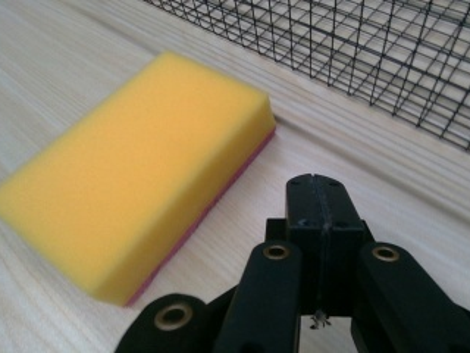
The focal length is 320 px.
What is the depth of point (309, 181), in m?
0.104
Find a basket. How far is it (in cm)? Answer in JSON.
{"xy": [441, 66], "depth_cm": 18.7}
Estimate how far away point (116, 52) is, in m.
0.221
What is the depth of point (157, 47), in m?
0.220
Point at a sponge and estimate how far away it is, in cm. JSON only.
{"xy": [135, 165], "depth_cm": 13.7}
